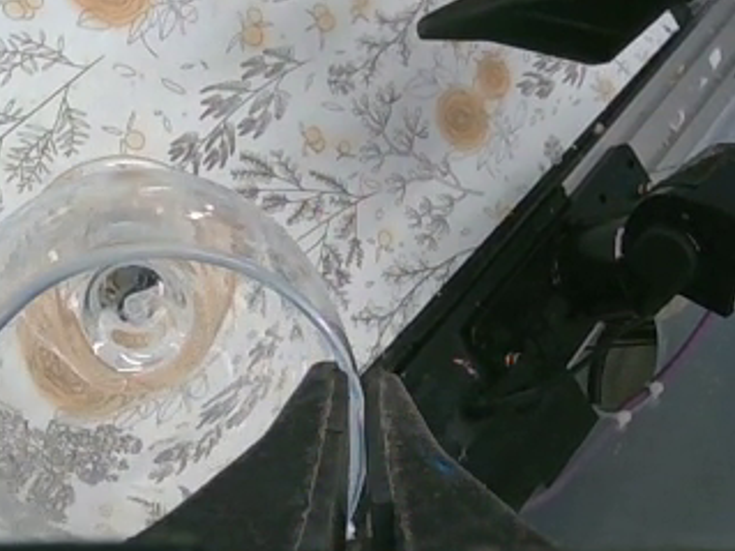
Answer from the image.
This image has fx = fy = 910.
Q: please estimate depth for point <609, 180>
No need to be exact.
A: 61 cm
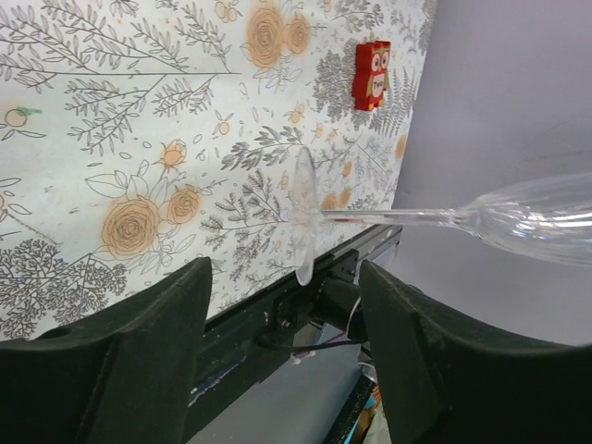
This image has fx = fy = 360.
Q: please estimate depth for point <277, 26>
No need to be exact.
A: 28 cm
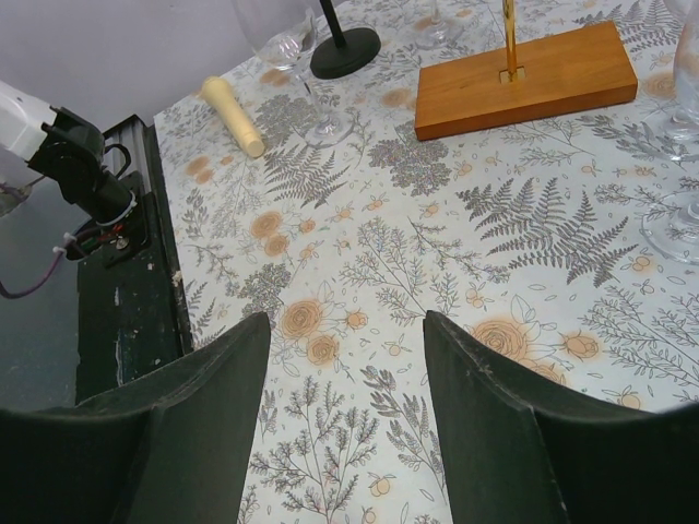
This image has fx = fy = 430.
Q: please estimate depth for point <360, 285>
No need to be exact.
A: 39 cm
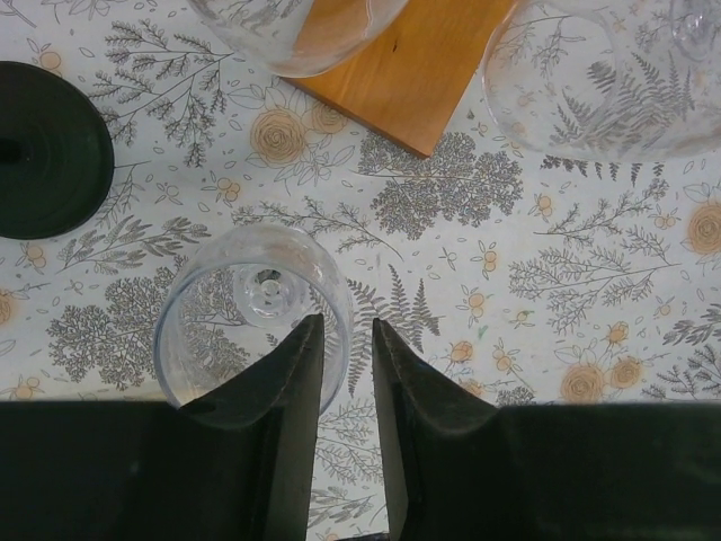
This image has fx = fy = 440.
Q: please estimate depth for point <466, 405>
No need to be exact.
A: 8 cm
